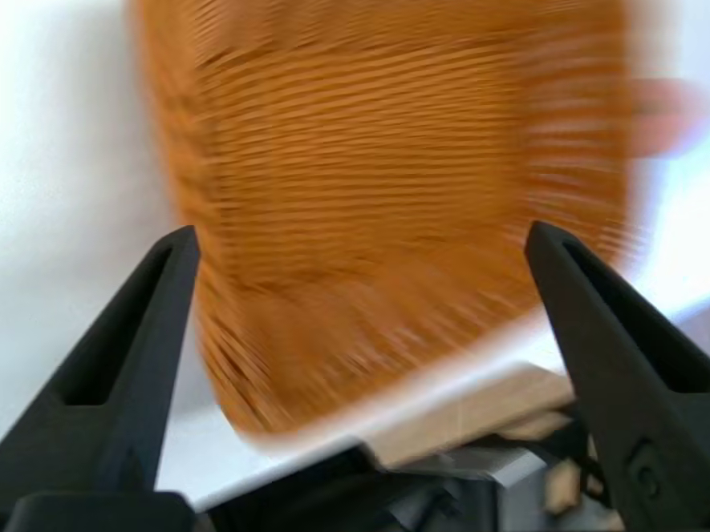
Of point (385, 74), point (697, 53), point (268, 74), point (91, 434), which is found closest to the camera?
point (91, 434)

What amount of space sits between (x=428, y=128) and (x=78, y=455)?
29.7 centimetres

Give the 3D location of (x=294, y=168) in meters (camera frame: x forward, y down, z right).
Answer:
(0.277, -0.052, -0.033)

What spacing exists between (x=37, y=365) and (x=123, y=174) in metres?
0.097

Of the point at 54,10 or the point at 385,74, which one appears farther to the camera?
the point at 385,74

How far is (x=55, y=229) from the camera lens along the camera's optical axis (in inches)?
8.92

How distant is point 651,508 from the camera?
0.258 feet

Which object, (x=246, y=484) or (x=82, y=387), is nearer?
(x=82, y=387)

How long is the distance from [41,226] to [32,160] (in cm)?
2.9

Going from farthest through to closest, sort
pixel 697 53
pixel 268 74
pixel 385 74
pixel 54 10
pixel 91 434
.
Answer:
pixel 697 53 → pixel 385 74 → pixel 268 74 → pixel 54 10 → pixel 91 434

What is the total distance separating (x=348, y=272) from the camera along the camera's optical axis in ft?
1.008

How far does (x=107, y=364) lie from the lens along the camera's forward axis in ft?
0.274

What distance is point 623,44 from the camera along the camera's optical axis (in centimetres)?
31.9

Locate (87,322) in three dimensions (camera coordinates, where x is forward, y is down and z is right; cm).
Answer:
(24.0, 2.7, -12.8)

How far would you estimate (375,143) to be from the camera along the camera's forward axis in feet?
1.006

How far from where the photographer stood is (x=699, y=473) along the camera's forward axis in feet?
0.224

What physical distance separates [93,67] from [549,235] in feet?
0.689

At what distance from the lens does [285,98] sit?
0.878 feet

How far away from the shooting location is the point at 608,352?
92 mm

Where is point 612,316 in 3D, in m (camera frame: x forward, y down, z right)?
(0.095, 0.009, 0.046)

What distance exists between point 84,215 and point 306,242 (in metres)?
0.113

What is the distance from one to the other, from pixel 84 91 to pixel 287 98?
97 millimetres

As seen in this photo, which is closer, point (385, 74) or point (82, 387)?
point (82, 387)
